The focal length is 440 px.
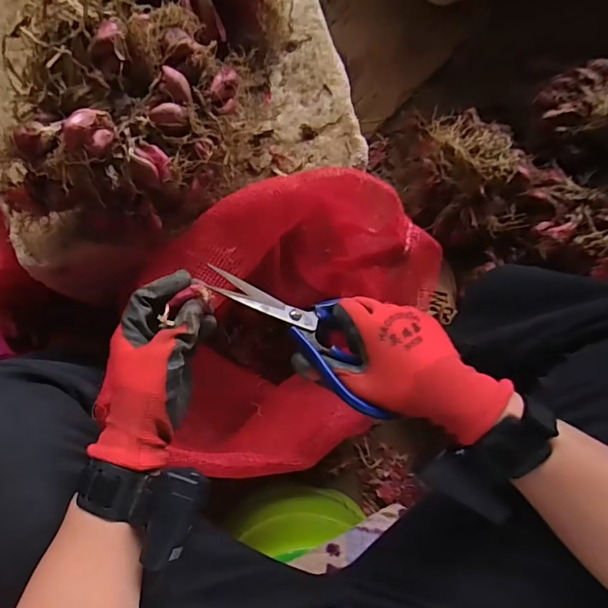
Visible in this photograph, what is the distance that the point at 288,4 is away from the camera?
0.573 metres

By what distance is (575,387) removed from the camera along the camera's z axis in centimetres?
41.0

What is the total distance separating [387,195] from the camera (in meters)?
0.450

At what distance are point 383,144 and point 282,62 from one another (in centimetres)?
38.3

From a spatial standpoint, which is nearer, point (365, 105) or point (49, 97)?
point (49, 97)

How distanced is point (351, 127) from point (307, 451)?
0.388 m

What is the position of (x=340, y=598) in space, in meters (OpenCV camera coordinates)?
(0.030, 0.264, 0.377)

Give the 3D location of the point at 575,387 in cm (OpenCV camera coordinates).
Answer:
(22.6, 7.4, 41.0)

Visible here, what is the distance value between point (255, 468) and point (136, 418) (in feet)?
0.662

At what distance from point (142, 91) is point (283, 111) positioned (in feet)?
0.585

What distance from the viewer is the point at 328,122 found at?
0.561 metres

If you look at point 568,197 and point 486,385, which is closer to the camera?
point 486,385

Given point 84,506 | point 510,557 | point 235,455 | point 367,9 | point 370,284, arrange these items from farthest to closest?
1. point 367,9
2. point 370,284
3. point 235,455
4. point 510,557
5. point 84,506

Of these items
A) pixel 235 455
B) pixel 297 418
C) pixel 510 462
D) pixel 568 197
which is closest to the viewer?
pixel 510 462

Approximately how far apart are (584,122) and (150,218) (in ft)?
2.514

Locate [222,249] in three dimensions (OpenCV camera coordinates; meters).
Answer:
(-0.092, -0.057, 0.471)

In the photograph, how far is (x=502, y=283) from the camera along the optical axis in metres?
0.649

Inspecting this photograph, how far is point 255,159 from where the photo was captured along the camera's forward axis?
53.8 centimetres

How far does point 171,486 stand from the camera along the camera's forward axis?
289 millimetres

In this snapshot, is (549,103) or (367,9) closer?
(549,103)

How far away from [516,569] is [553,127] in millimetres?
742

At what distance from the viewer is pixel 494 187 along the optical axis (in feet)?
2.502

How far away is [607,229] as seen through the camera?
85.5 centimetres
